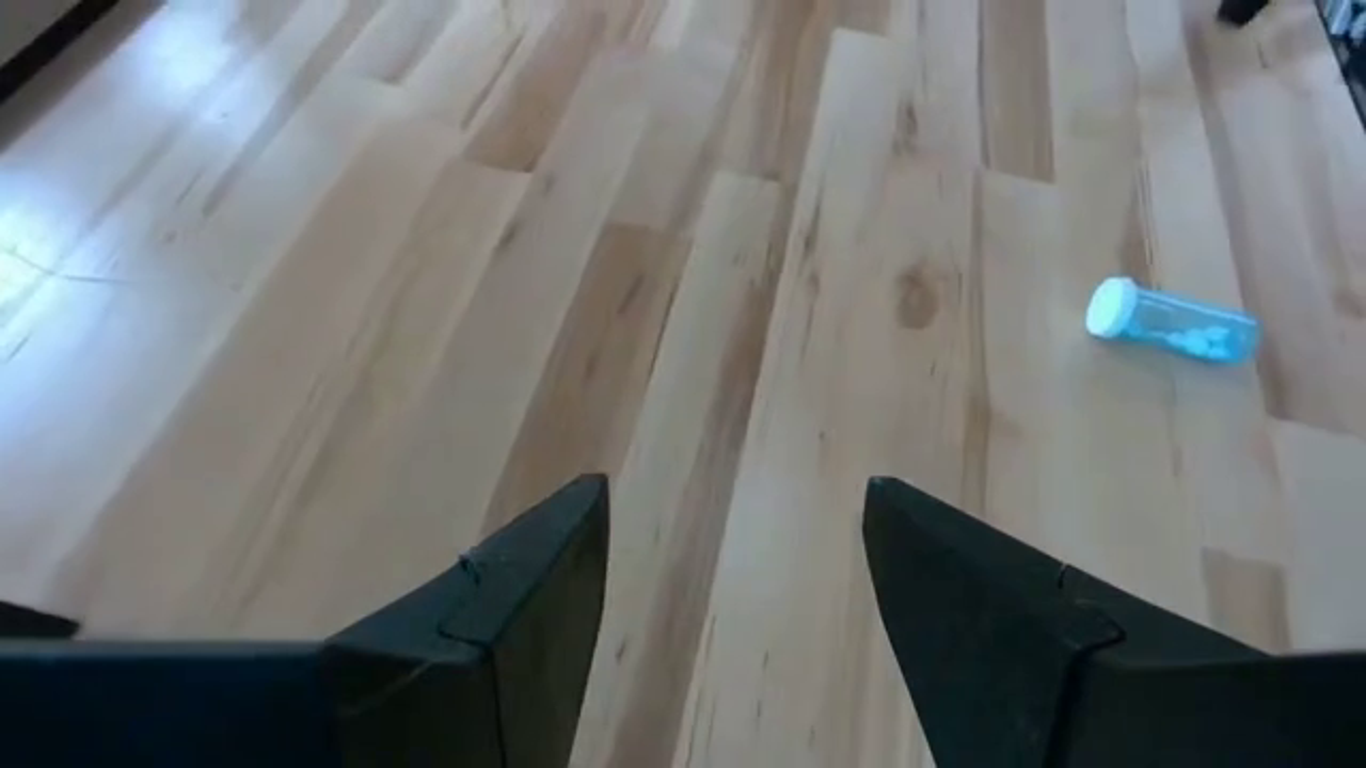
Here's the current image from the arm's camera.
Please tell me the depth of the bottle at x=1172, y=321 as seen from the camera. Approx. 299 mm
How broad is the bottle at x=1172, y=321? Approx. 24 mm
